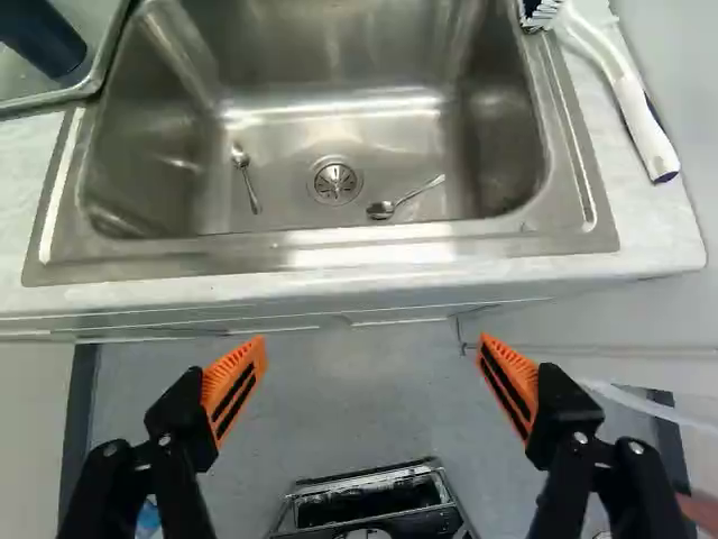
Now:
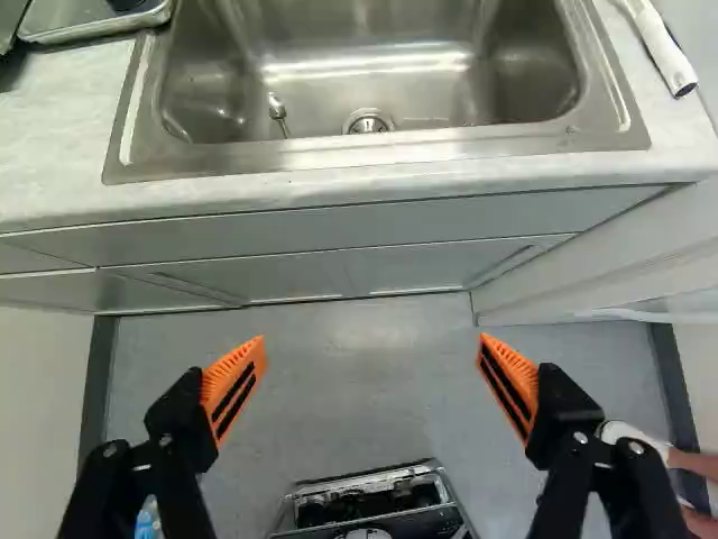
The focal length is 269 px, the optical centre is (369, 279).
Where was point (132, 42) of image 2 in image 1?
[62, 115]
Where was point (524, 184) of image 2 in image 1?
[473, 288]
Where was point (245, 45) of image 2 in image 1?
[200, 94]
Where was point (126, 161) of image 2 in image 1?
[46, 258]
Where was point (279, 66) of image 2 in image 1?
[241, 112]
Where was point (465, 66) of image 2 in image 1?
[437, 111]
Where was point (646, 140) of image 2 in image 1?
[614, 242]
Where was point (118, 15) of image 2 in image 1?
[50, 84]
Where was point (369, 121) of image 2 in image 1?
[337, 169]
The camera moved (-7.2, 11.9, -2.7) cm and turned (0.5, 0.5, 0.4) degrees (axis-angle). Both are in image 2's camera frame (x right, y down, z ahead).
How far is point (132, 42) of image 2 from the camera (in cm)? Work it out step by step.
In image 1: (62, 115)
Lens distortion: too large to triangulate
Estimated depth ≈ 34.7 cm
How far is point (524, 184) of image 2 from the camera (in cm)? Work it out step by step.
In image 1: (473, 288)
Lens distortion: small
Without the rotation = (473, 288) rotated by (-0.5, -0.5, -0.4) degrees = (470, 290)
Shift in y = 290 − 184 = 106 px
Pixels from centre = 290 − 279 = 11 px
Depth = (focal length × move down − pixels from centre × move ahead) / shift = (269 × 11.9 − 11 × (-2.7)) / 106 = (3201.1 − (-29.7)) / 106 = 3230.8 / 106 = 30.5 cm
